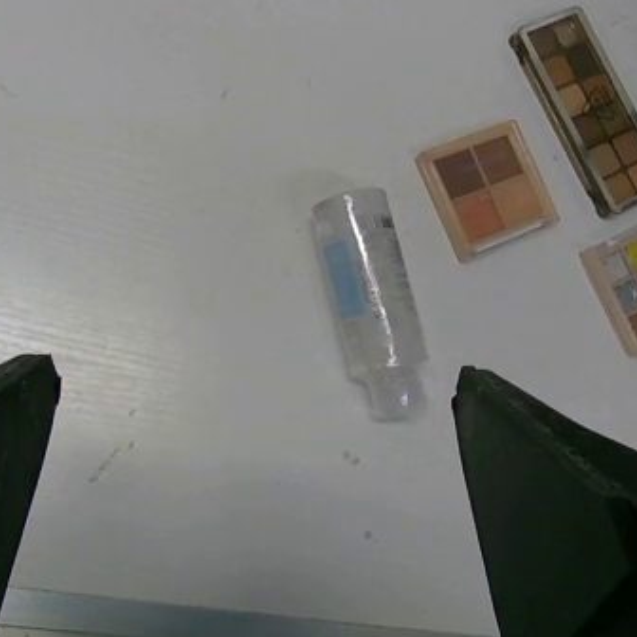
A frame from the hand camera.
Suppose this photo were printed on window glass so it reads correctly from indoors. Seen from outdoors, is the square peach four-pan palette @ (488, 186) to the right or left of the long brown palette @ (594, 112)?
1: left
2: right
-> 2
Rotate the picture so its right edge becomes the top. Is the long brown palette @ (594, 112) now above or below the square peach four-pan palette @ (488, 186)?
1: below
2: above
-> 2
